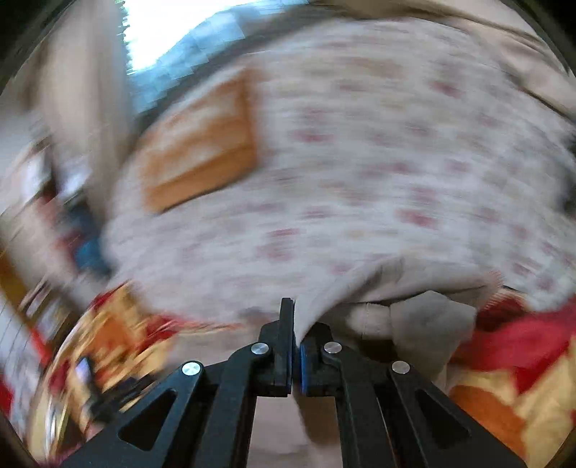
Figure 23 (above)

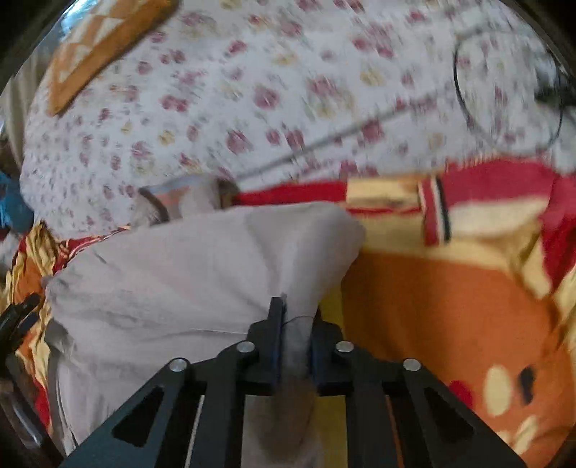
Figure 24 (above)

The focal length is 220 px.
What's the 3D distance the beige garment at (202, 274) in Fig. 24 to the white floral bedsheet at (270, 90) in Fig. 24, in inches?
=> 7.9 inches
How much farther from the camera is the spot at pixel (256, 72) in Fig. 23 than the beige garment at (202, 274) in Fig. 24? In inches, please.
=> 7.3 inches
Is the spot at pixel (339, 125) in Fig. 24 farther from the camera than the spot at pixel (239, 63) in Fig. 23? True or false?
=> False
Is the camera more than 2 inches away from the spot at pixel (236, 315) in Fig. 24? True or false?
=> True
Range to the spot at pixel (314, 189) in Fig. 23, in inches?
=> 15.4 inches
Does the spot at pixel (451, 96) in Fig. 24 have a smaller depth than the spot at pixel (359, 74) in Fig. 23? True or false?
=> True
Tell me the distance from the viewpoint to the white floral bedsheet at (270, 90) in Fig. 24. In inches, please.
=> 7.8 inches
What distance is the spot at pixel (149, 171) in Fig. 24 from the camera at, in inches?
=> 9.7 inches
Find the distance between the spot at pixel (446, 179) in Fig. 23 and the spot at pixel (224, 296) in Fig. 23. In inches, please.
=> 19.7 inches
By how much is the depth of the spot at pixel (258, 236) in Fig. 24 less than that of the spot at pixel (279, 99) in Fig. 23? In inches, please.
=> 7.7 inches
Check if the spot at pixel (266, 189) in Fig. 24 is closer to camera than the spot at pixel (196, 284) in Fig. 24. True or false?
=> False
